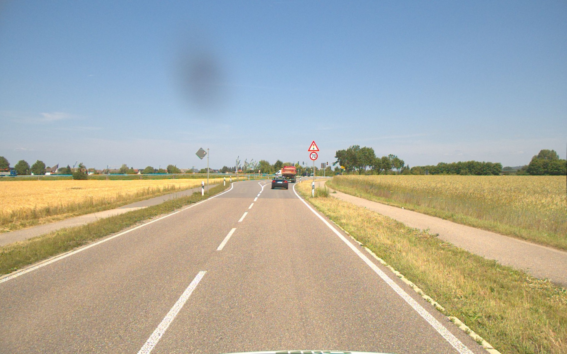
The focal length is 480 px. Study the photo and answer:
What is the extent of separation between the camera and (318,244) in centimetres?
1043

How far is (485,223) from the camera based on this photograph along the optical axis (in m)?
17.7

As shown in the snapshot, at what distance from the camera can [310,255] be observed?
8961mm

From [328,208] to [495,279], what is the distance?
1275 cm

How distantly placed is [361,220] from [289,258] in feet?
26.0

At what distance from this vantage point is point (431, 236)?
46.6 feet

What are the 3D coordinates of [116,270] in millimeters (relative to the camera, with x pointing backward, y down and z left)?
(-7690, 1478, 2762)

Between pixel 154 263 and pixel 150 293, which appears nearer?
pixel 150 293

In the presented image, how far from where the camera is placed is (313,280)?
6.85 m

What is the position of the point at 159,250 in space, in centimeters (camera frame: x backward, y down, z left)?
(-955, 146, 258)

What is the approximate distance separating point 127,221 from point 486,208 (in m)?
15.4

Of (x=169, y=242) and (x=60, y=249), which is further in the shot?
(x=169, y=242)

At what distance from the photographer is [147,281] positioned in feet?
22.4

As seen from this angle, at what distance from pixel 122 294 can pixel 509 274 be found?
6.71m

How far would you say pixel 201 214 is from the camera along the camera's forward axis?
58.9 feet

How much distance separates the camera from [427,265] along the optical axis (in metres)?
8.07

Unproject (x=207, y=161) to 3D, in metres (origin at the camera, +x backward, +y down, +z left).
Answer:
(-34.16, -0.88, 5.75)

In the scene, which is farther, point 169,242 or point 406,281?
point 169,242

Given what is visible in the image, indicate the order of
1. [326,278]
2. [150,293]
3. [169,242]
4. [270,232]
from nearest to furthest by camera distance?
[150,293], [326,278], [169,242], [270,232]

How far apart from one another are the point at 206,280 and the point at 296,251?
2.92 m

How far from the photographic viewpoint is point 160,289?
20.7 ft

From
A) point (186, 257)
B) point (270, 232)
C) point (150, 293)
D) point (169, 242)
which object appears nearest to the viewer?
point (150, 293)

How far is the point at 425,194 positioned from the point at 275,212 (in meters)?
14.1
